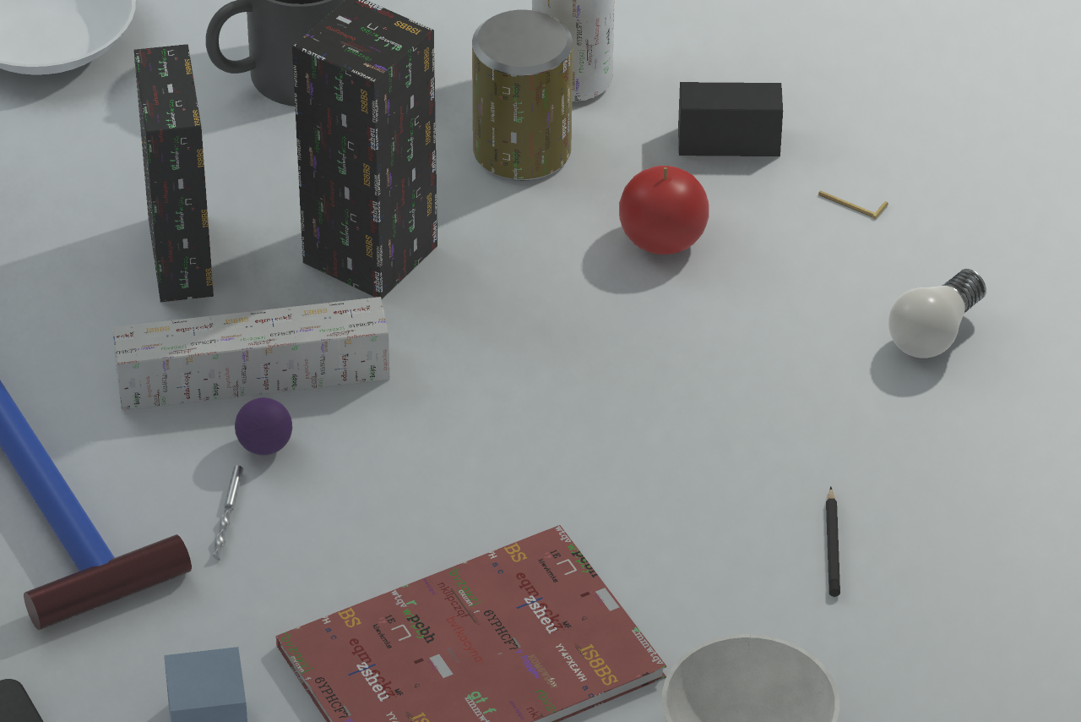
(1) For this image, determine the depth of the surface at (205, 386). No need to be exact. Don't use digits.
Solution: nine feet
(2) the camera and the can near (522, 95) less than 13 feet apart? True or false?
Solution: true
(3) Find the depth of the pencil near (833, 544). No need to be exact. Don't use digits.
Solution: nine feet
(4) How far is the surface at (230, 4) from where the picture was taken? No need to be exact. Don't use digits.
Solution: ten feet
